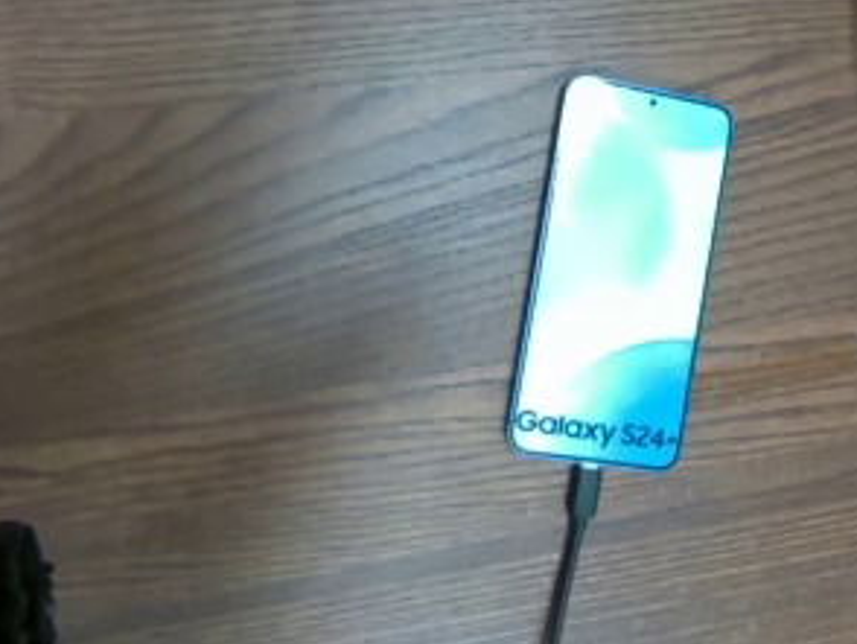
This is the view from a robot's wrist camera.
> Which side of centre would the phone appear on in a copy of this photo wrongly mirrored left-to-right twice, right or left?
Right.
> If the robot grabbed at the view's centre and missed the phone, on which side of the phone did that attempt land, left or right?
Left.
